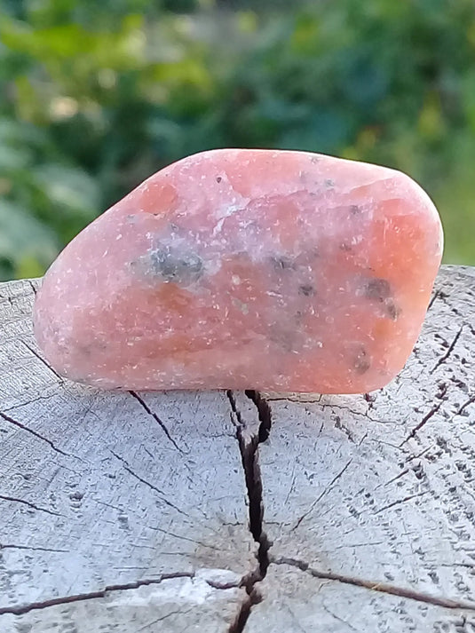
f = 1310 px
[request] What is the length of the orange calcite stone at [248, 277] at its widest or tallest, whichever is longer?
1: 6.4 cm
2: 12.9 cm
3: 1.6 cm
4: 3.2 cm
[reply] 4
